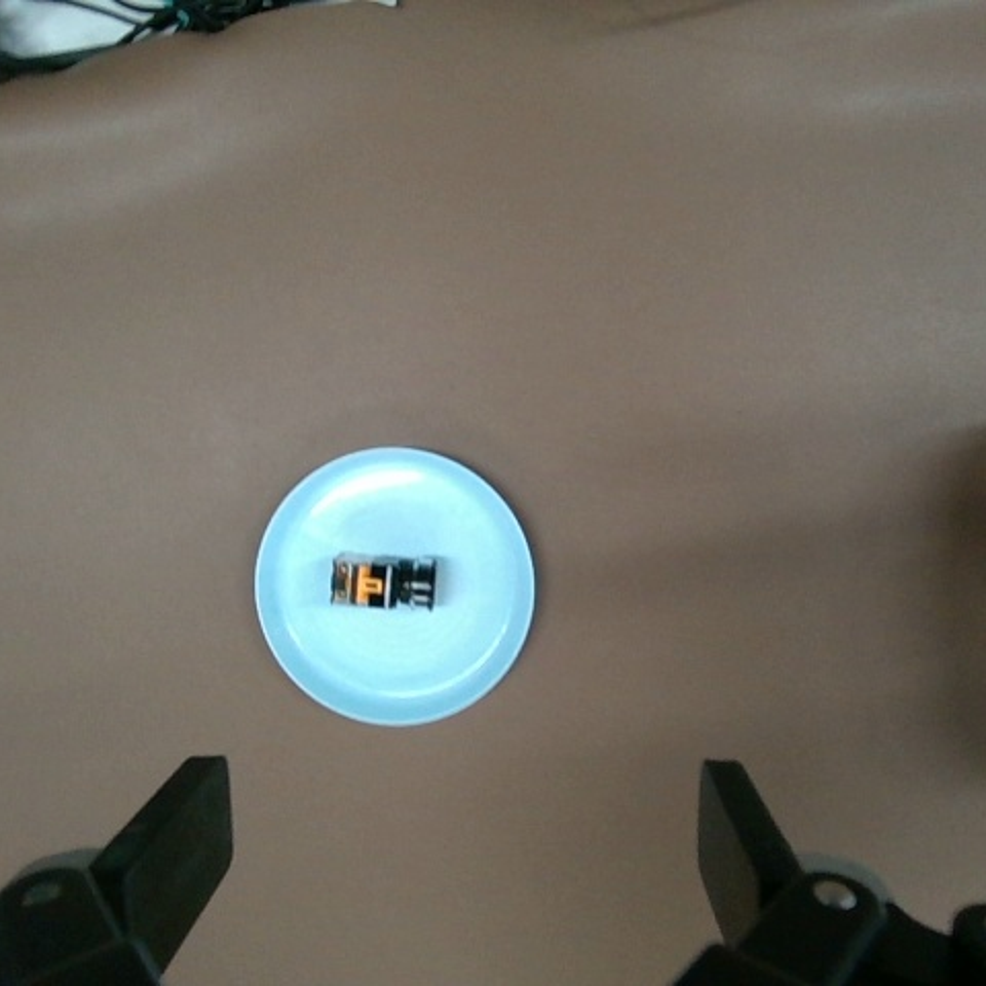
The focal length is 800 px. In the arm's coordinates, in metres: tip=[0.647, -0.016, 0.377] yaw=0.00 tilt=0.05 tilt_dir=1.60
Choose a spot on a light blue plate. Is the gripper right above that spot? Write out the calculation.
Light blue plate: at (401, 666)
Spot straight below the gripper: (502, 576)
Gap right in the picture ≈ -0.071 m
Gap up in the picture ≈ -0.062 m
Picture right, in the arm's axes = (cos(yaw), sin(yaw)) = (cos(0.00), sin(0.00)) = (1.000, 0.000)
Picture up, in the arm's axes = (-sin(yaw), cos(yaw)) = (0.000, 1.000)
Move = gap right × picture right + gap up × picture up = -0.071 × (1.000, 0.000) + (-0.062) × (0.000, 1.000) = (-0.071, -0.062) m
Target = tip + move = (0.647, -0.016) + (-0.071, -0.062) = (0.576, -0.078) m
Length of the move = √((-0.071)² + (-0.062)²) = 0.094 m
Lined up (within 0.02 m)? 0.094 ≥ 0.02, so no
